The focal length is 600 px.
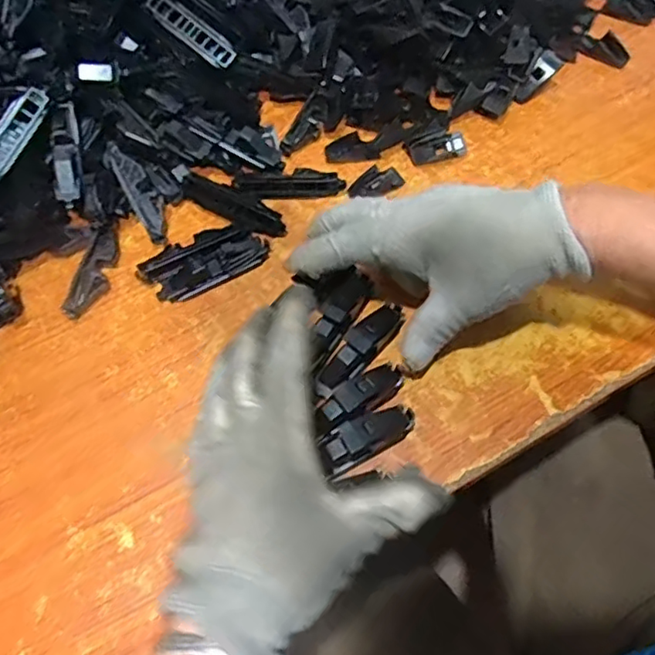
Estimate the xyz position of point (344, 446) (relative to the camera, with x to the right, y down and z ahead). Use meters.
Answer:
(0.009, 0.067, 0.341)

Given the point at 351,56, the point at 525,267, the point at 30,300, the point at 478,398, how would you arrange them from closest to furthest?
the point at 525,267, the point at 478,398, the point at 30,300, the point at 351,56

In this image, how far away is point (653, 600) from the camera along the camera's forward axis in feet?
1.328

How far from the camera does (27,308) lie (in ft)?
1.367

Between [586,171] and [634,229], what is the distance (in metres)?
0.157

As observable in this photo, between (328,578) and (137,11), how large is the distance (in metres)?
0.409

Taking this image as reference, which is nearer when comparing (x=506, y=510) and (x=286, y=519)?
(x=286, y=519)

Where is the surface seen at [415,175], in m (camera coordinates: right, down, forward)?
(0.066, -0.114, 0.453)

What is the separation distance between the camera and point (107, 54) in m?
0.433

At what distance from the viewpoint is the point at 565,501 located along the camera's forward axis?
47.1 cm

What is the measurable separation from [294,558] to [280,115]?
351mm

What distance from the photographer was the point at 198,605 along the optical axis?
0.825 feet

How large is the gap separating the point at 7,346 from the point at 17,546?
0.133 metres

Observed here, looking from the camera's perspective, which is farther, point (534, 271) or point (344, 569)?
point (534, 271)

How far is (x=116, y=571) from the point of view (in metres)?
0.336

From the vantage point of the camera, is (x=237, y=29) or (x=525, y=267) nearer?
(x=525, y=267)

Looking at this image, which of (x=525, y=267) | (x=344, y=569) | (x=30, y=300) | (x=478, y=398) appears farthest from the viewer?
(x=30, y=300)

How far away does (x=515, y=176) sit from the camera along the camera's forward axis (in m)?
0.446

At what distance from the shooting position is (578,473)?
482mm

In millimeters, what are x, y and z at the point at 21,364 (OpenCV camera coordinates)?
(-203, 25, 398)

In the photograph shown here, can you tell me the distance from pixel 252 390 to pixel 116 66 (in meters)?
0.255

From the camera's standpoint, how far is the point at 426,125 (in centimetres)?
46.2

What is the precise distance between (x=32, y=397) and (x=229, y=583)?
0.686 ft
